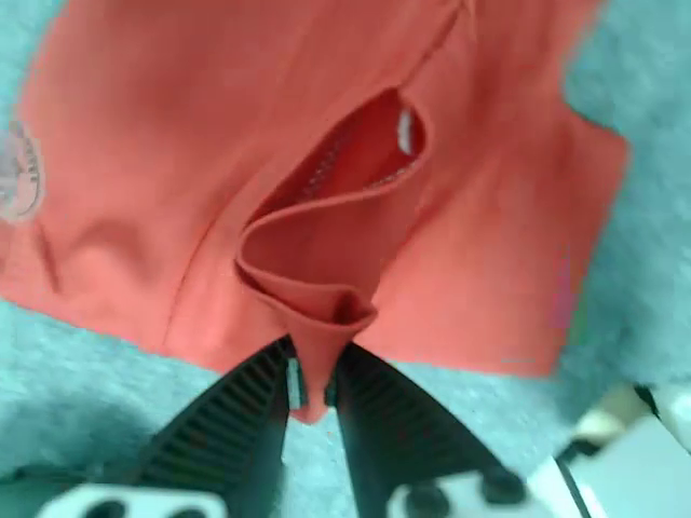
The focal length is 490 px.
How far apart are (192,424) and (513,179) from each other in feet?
0.47

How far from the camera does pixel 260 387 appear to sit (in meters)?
0.11

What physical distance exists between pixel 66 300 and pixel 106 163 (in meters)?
0.06

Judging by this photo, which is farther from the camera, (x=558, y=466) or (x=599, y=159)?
(x=558, y=466)

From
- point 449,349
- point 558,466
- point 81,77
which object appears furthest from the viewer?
point 558,466

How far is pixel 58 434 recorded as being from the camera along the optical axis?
24.3 centimetres

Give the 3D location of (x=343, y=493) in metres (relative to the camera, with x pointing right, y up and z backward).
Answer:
(0.000, -0.122, -0.256)

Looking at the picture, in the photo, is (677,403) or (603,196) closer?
(603,196)

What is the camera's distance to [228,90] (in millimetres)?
175

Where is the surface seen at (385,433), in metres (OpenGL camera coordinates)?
(0.008, -0.033, -0.092)

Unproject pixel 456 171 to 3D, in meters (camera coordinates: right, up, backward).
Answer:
(0.042, 0.033, -0.181)

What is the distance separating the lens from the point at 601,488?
20.2 cm

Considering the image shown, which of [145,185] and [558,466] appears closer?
[145,185]

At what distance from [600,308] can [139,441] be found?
0.744 ft

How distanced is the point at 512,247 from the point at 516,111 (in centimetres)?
5.1

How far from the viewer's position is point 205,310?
19.9 centimetres

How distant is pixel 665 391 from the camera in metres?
0.23

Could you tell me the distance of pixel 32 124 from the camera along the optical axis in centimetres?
18.0

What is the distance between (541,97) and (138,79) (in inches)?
5.64

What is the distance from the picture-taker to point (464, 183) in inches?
7.22

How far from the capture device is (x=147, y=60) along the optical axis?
0.17m

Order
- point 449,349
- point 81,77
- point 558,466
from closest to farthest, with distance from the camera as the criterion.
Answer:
point 81,77 → point 449,349 → point 558,466

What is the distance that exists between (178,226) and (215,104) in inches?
1.91
